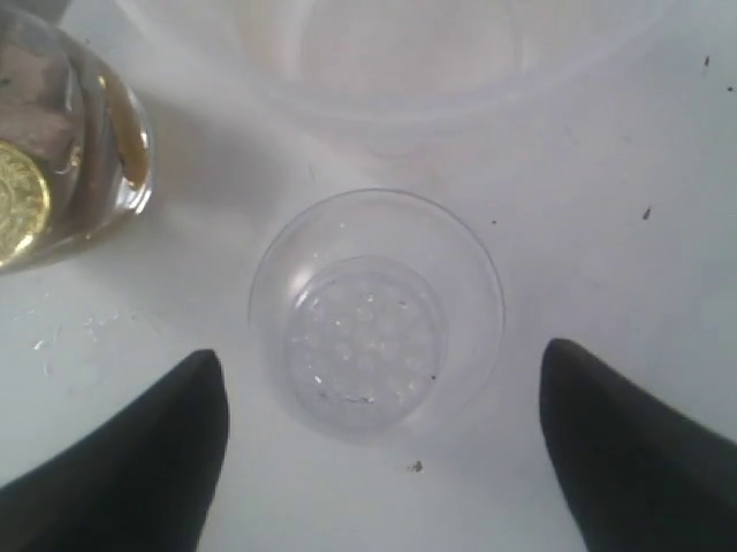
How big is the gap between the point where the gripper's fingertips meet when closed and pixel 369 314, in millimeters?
94

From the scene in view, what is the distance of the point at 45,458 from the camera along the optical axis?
0.726ft

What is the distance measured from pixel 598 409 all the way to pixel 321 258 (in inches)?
5.33

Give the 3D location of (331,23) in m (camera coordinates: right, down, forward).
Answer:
(-0.013, -0.086, 0.212)

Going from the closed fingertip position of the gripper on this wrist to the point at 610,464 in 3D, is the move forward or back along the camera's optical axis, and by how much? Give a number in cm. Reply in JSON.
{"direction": "back", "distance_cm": 3.0}

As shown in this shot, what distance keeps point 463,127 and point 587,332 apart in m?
0.089

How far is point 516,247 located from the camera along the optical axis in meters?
0.211

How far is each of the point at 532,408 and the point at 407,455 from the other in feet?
0.163

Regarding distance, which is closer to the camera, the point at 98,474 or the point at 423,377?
the point at 98,474

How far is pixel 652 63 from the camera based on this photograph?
209 mm

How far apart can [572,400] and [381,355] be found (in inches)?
4.56

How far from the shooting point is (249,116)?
8.52 inches

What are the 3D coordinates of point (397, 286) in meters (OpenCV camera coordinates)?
(0.012, 0.013, 0.213)

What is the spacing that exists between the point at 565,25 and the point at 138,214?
175mm

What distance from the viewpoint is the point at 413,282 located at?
0.213 metres

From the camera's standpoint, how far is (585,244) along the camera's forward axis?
21.0 cm

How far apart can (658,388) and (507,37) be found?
0.459ft

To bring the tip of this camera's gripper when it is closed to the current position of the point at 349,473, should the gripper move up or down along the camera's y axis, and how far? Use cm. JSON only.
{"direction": "down", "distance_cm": 4.9}

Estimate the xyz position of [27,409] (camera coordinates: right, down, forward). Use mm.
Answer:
(-131, 61, 221)

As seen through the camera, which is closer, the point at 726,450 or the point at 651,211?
the point at 726,450

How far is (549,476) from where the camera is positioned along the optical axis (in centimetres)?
21.0

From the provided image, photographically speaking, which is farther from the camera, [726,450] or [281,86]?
[281,86]

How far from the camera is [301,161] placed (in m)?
0.215

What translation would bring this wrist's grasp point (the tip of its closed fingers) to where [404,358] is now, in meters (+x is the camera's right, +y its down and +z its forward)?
(0.013, 0.006, 0.093)

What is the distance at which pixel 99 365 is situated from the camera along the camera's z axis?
0.220 meters
